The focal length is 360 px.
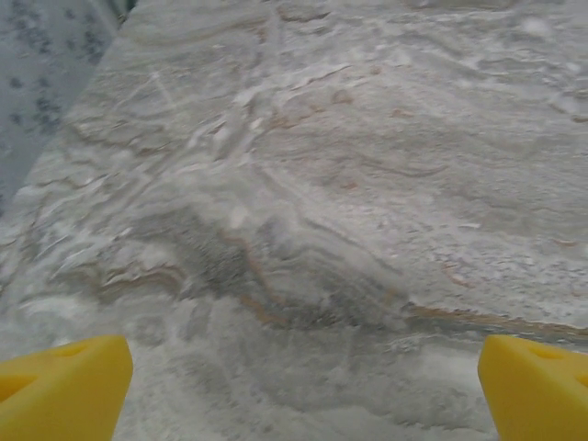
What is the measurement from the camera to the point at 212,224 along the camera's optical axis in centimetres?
21.0

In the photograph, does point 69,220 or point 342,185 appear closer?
point 342,185

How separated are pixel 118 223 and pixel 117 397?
0.530 ft

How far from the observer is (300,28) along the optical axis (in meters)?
0.30

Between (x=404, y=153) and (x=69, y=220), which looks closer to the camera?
(x=404, y=153)

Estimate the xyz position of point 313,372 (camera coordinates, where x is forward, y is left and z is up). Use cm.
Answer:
(15.6, -0.9, -6.6)

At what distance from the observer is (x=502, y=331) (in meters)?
0.15

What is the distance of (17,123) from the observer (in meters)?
0.35

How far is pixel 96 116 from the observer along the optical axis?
11.51 inches

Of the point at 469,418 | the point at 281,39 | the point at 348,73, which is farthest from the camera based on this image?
the point at 281,39

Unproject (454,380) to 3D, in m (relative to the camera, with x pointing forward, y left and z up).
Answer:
(0.144, -0.065, -0.064)

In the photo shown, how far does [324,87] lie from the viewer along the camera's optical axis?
0.25 meters

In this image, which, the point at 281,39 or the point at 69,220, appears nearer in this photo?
the point at 69,220

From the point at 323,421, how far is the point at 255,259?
3.25 inches

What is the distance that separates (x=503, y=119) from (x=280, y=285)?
15.9 cm

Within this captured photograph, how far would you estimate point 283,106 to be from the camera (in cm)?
25.1

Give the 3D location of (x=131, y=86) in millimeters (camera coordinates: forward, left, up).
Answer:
(304, 136, 114)

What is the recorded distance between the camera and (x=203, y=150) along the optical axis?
0.800 feet

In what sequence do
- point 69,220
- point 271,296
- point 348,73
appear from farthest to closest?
1. point 348,73
2. point 69,220
3. point 271,296

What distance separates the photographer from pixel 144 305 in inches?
7.50

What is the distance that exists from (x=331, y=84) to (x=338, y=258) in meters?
0.14

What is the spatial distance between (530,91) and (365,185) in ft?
0.38

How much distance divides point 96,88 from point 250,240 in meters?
0.23
